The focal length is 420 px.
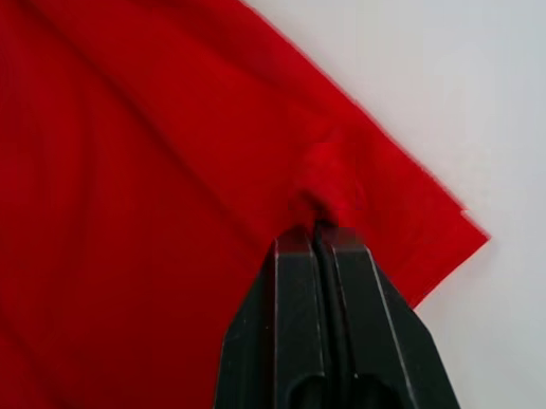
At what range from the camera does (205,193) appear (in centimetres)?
12.5

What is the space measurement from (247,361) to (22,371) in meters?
0.090

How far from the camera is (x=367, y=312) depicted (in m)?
0.063

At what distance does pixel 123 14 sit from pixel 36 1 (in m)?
0.037

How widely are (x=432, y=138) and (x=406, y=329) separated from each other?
81 mm

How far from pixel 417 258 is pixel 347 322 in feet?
0.181

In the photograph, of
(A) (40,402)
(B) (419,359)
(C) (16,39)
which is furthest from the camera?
(C) (16,39)

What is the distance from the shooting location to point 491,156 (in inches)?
4.83

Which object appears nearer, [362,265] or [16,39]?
[362,265]

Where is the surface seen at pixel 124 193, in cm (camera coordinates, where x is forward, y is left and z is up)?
(13.2, 4.7, 0.3)

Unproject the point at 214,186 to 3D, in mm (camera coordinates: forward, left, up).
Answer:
(125, 18, 5)

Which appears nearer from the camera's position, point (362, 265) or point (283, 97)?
point (362, 265)

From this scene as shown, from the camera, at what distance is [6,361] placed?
0.118 m

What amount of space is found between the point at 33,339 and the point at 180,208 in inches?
2.14

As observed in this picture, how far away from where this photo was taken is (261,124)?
0.433ft

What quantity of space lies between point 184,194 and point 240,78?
4.6 centimetres

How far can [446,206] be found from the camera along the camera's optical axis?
11.5 cm

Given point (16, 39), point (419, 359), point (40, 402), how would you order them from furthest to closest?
point (16, 39), point (40, 402), point (419, 359)

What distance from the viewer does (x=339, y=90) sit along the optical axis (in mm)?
131

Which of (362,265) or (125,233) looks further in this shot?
(125,233)

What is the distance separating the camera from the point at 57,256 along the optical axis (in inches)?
5.05

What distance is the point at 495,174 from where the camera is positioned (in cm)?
12.0

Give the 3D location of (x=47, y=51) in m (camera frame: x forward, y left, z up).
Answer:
(0.157, 0.086, 0.058)
